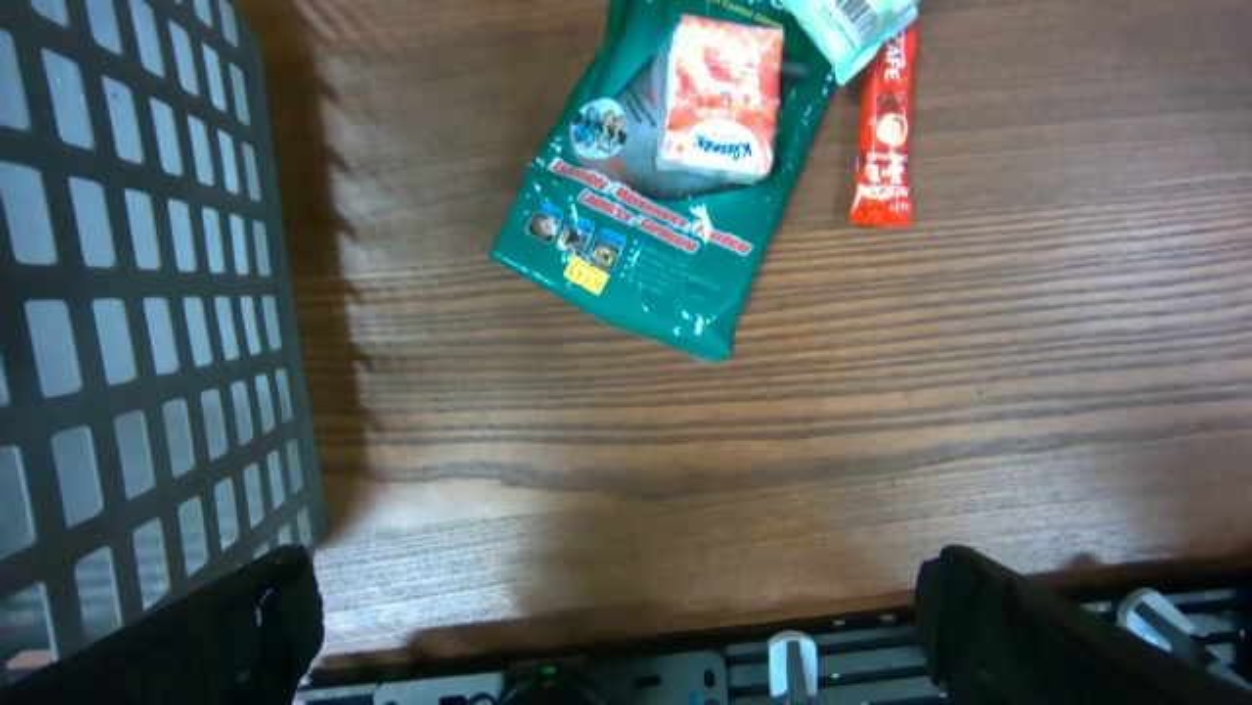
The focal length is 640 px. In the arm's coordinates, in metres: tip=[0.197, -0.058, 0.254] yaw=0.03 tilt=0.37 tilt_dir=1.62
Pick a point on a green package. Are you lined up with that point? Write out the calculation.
Green package: pixel (640, 235)
Where the gripper would land: (629, 373)
Offset right in the image ≈ 0.006 m
Offset up in the image ≈ 0.075 m
Image right, in the arm's axes = (cos(yaw), sin(yaw)) = (cos(0.03), sin(0.03)) = (1.000, 0.030)
Image up, in the arm's axes = (-sin(yaw), cos(yaw)) = (-0.030, 1.000)
Move = offset right × image right + offset up × image up = 0.006 × (1.000, 0.030) + 0.075 × (-0.030, 1.000) = (0.004, 0.075) m
New position = tip + move = (0.197, -0.058) + (0.004, 0.075) = (0.201, 0.017) m
Length of the move = √(0.004² + 0.075²) = 0.075 m
Lined up (within 0.02 m)? 0.075 ≥ 0.02, so no
